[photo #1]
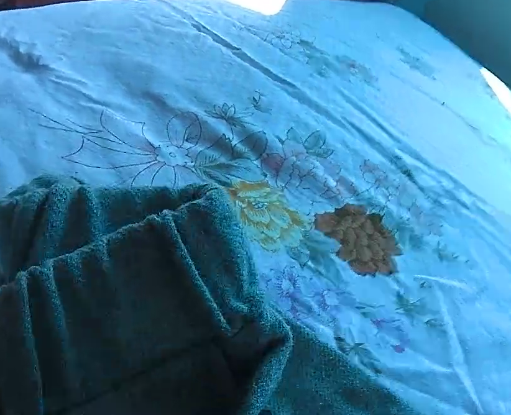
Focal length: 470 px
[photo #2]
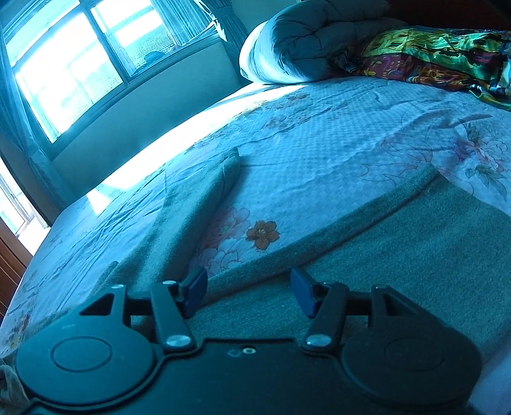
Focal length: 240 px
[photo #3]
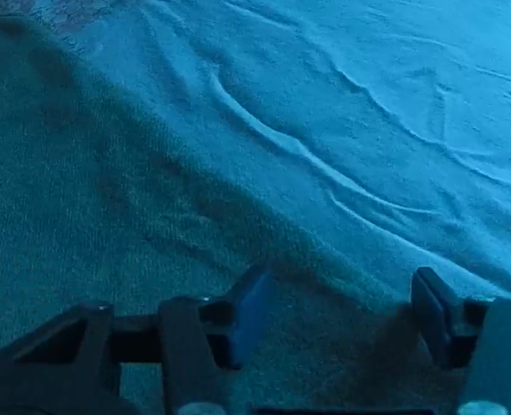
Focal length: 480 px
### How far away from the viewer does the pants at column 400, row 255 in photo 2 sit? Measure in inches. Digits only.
5.1

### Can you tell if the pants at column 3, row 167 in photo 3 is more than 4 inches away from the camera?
Yes

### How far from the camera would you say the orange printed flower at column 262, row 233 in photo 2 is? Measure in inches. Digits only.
8.2

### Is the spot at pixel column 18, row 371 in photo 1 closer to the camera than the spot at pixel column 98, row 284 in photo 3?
Yes

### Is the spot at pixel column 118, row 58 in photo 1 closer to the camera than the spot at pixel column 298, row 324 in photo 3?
No

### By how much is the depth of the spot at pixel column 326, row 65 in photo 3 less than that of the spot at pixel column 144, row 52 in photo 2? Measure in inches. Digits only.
48.7

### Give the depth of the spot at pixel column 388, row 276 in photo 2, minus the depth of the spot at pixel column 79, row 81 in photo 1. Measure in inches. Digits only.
-8.2

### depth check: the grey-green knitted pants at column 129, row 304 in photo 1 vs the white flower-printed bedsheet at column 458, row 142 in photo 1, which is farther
white flower-printed bedsheet

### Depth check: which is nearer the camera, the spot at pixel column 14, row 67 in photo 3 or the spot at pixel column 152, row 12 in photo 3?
spot at pixel column 14, row 67 in photo 3

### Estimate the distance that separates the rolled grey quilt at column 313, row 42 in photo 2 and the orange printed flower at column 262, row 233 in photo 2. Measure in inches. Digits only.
24.6

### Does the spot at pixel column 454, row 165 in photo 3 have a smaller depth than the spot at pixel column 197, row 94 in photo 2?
Yes

